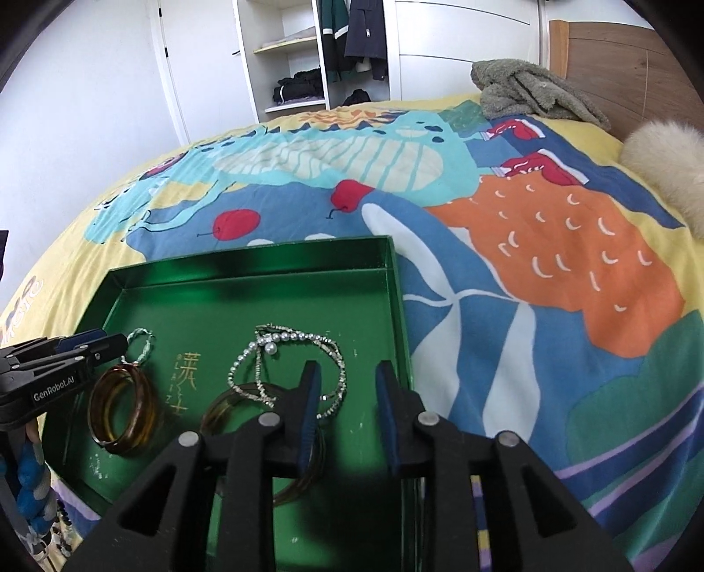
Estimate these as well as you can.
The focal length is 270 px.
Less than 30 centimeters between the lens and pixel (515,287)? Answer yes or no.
yes

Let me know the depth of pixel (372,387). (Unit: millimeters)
About 153 millimeters.

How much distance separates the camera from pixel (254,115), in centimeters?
Roughly 114 centimeters.

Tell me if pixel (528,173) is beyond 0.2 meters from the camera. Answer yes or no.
yes

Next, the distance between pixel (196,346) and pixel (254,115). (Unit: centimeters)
They're about 144 centimeters apart.

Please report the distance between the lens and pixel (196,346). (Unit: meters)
Its depth is about 0.18 meters.

